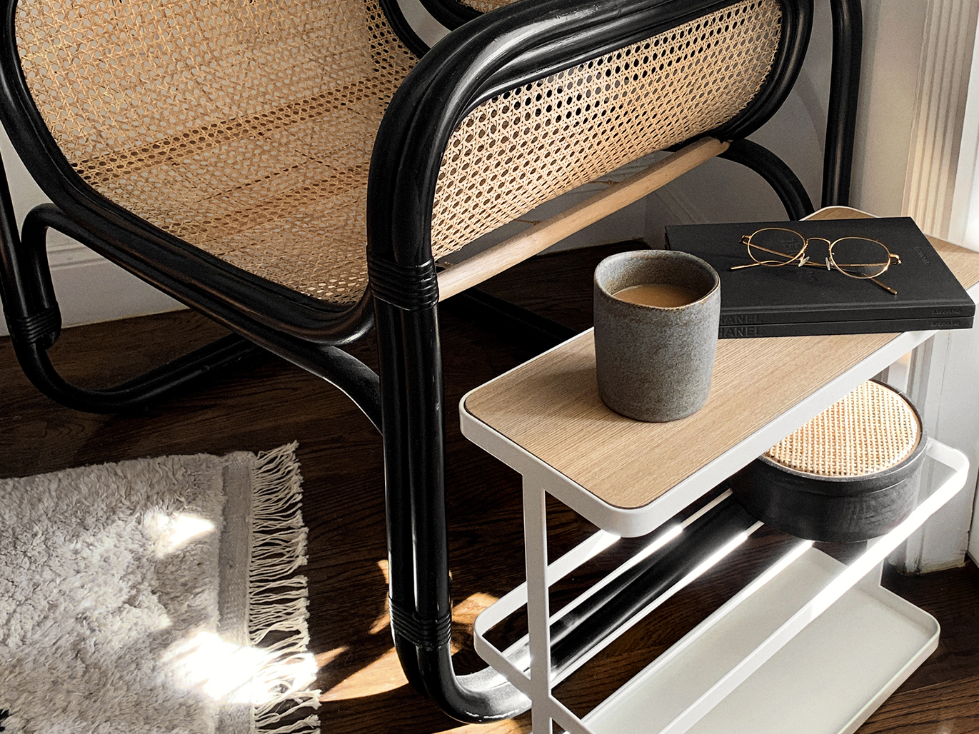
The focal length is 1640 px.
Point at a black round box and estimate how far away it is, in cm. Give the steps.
Pixel: (845, 478)
Edge pixels: (759, 519), (921, 428)
Size in pixels = √((921 - 759)² + (519 - 428)²) = 186 px
True size ≈ 15.5 cm
Distance = focal length × true size / size in pixels = 1640 × 15.5 / 186 = 136.7 cm
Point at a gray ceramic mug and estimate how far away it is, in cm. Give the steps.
Pixel: (656, 336)
Edge pixels: (654, 420), (658, 251)
Size in pixels = √((658 - 654)² + (420 - 251)²) = 169 px
True size ≈ 11.7 cm
Distance = focal length × true size / size in pixels = 1640 × 11.7 / 169 = 113.5 cm
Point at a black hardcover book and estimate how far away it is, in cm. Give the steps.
Pixel: (824, 287)
Edge pixels: (666, 243), (968, 293)
Size in pixels = √((968 - 666)² + (293 - 243)²) = 306 px
True size ≈ 23.3 cm
Distance = focal length × true size / size in pixels = 1640 × 23.3 / 306 = 124.9 cm
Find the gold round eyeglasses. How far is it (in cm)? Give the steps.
Pixel: (835, 255)
Edge pixels: (742, 241), (900, 262)
Size in pixels = √((900 - 742)² + (262 - 241)²) = 159 px
True size ≈ 12.6 cm
Distance = focal length × true size / size in pixels = 1640 × 12.6 / 159 = 130.0 cm
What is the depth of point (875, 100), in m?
1.591
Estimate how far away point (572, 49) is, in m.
1.273
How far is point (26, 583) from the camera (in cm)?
163.7
